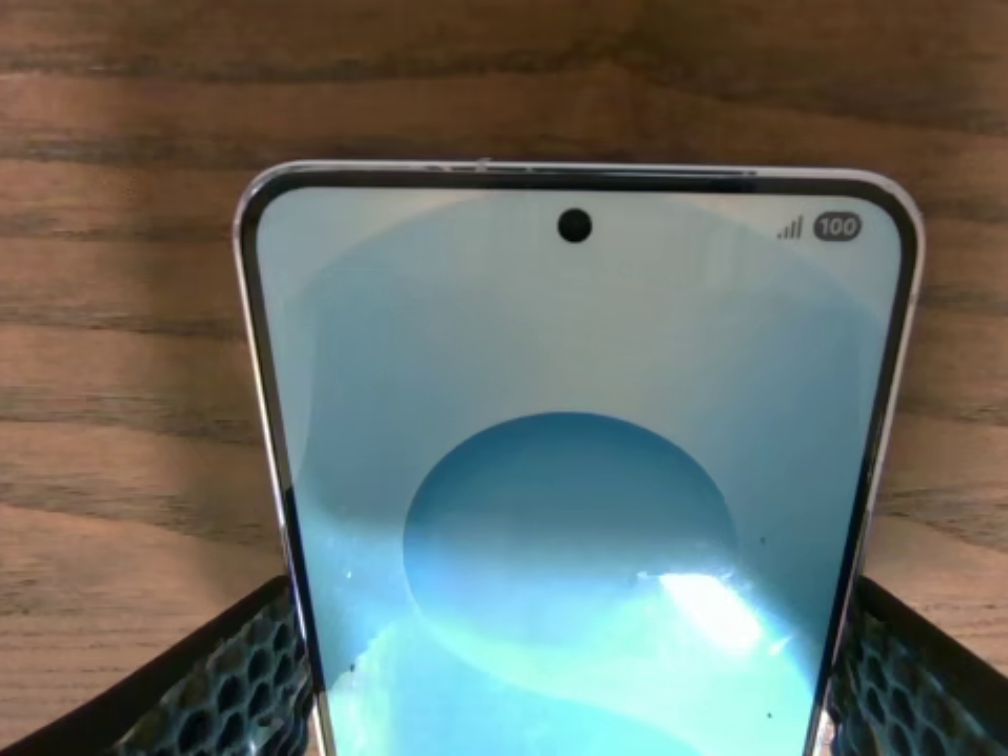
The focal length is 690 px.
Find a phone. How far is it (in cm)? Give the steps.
Position in the image: (578, 347)
Opposite edges: (269, 458), (880, 458)
Apparent span = 880 - 269 = 611 px
True span: about 6.9 cm
Distance from the camera = focal length * true span / apparent span = 690 * 6.9 / 611 = 7.8 cm
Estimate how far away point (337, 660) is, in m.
0.089
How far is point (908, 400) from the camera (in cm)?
8.4
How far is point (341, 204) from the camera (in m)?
0.067
